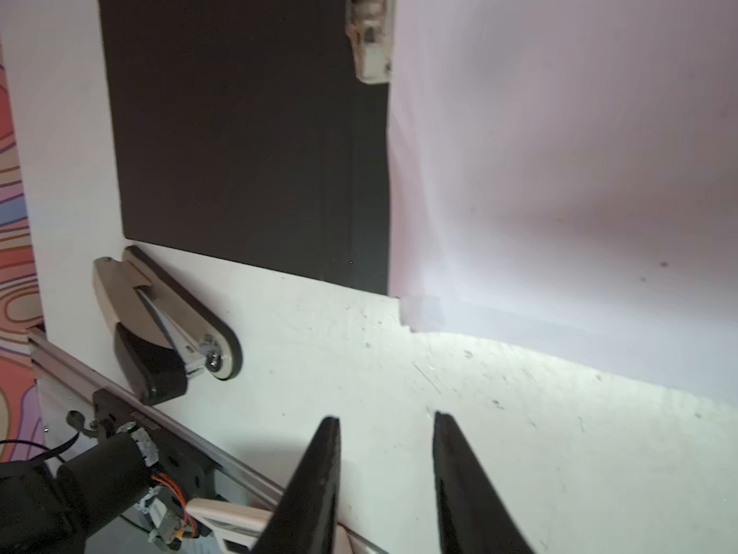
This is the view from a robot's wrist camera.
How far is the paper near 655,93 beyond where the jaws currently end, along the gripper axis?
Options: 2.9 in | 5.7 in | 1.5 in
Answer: 2.9 in
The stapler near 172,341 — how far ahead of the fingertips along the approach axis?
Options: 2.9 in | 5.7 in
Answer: 5.7 in
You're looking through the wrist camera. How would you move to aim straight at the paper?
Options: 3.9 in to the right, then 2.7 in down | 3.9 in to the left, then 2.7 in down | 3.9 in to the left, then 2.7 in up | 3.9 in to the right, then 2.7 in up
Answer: 3.9 in to the right, then 2.7 in up
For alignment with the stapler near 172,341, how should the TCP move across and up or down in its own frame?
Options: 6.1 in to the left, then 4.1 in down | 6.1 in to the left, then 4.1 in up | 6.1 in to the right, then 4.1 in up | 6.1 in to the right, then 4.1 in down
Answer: 6.1 in to the left, then 4.1 in down
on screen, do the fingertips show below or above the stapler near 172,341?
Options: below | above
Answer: below
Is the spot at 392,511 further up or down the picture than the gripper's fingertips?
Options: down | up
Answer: down
